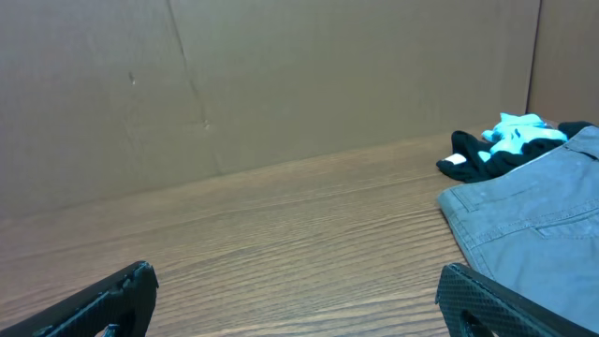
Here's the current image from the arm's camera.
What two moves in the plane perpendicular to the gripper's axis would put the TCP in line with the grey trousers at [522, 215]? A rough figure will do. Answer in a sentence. To center the grey trousers at [522, 215] on the tool axis, the gripper moves 24cm right and 11cm down.
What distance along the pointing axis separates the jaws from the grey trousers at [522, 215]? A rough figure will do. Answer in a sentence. For the fingertips to be even with the grey trousers at [522, 215], the arm must advance 20cm.
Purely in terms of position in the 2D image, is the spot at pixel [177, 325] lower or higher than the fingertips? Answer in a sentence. The spot at pixel [177, 325] is lower in the 2D image.
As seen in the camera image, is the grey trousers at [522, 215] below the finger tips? No.
